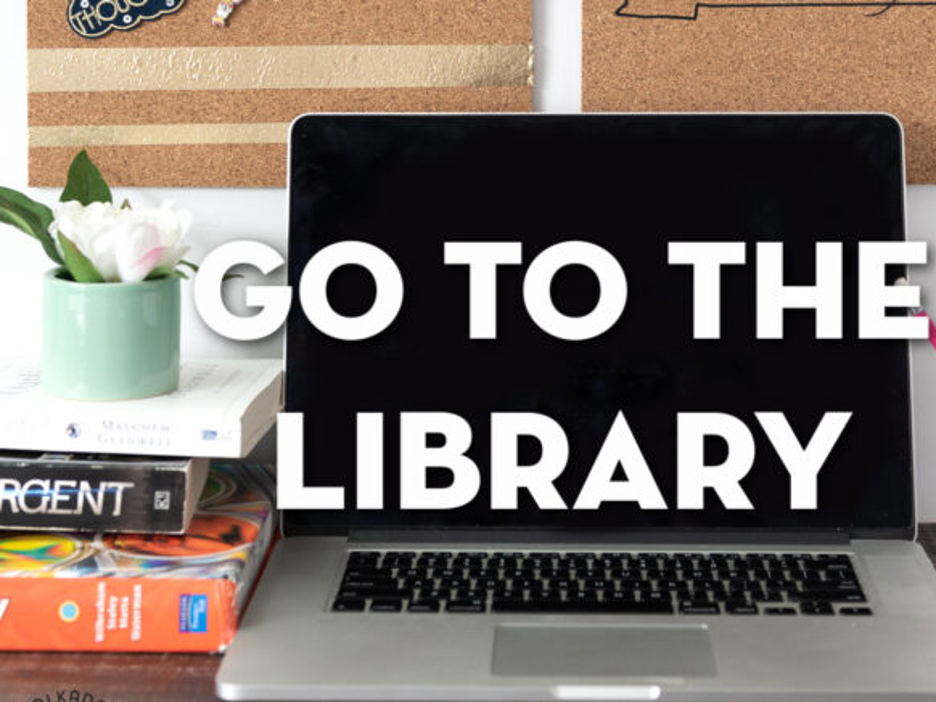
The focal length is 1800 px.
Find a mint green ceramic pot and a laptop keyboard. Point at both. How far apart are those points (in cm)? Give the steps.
Mint green ceramic pot: at (110, 338), depth ≈ 96.1 cm
Laptop keyboard: at (602, 585), depth ≈ 95.3 cm
Difference across the image ≈ 29.4 cm
Depth difference = 96.1 - 95.3 = 0.8 cm
Distance = √(difference across the image² + depth difference²) = √(29.4² + 0.8²) = 29.4 cm
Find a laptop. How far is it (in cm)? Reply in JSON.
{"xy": [610, 436], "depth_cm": 102.4}
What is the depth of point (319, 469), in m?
1.02
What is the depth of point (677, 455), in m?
1.02
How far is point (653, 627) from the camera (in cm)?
90.9
